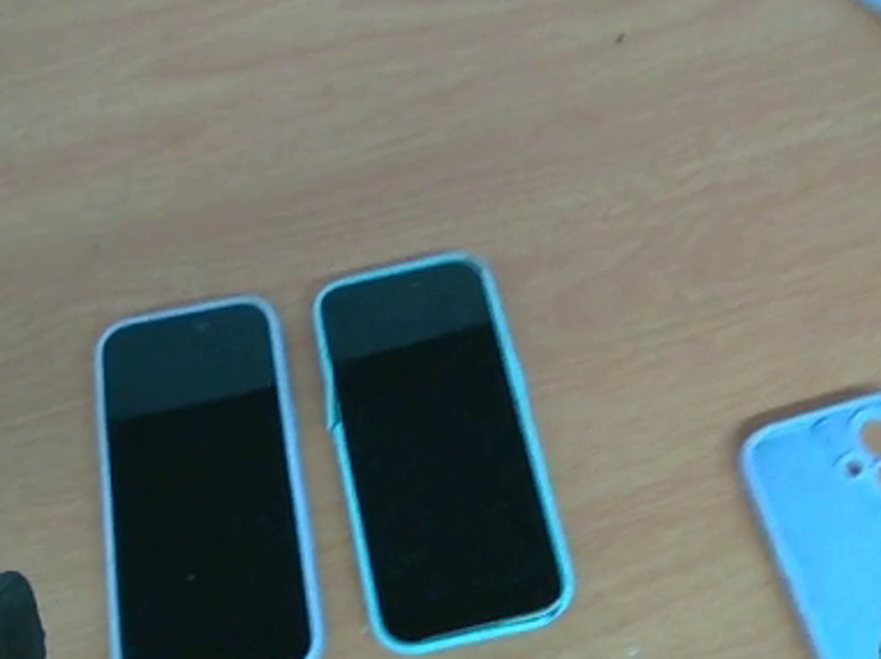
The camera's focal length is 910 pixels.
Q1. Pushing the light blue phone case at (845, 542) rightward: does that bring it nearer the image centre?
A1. No.

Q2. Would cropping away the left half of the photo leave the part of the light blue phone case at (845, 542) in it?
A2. Yes.

